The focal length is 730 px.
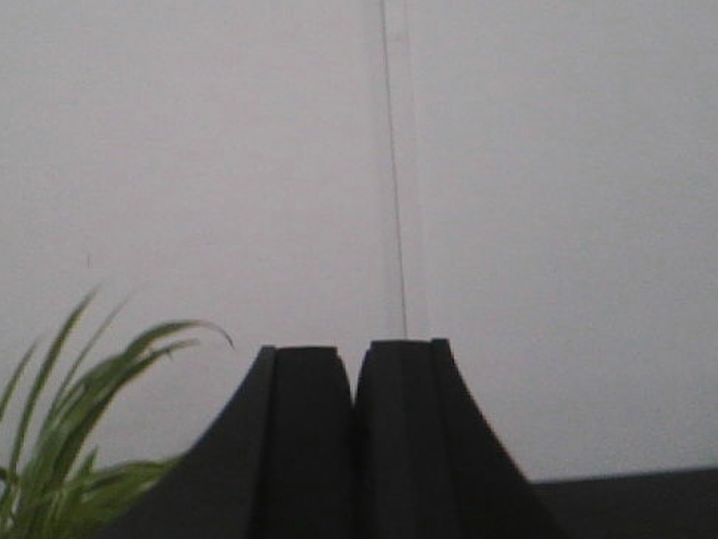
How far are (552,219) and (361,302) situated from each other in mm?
246

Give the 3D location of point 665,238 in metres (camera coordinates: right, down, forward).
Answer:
(0.365, -0.038, 0.881)

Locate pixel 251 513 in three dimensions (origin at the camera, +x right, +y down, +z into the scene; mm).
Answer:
(-11, 25, 79)

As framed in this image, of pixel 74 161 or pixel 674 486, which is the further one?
pixel 674 486

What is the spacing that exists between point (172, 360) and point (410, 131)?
1.255 feet

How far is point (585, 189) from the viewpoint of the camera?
86.3 cm

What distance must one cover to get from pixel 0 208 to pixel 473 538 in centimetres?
85.2

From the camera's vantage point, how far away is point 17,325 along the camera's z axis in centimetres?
84.4

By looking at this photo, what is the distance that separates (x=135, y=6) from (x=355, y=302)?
0.415 metres

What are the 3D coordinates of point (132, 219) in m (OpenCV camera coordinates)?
(-0.257, -0.057, 0.830)

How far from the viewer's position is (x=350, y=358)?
34.41 inches

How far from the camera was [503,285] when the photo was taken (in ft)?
2.883

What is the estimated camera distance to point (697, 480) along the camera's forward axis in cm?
93.5

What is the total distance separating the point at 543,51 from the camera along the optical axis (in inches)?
32.73

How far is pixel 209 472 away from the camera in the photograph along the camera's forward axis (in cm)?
8.6

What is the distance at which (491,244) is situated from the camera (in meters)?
0.868

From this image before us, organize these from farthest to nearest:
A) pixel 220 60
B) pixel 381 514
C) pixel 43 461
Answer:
pixel 220 60 → pixel 43 461 → pixel 381 514

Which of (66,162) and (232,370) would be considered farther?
(232,370)

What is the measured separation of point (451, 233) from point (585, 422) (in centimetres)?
28.8

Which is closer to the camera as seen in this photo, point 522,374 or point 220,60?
point 220,60

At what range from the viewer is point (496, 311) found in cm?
88.4

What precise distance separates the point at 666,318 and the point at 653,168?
0.183 m

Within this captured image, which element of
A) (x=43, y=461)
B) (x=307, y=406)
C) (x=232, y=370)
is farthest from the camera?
(x=232, y=370)
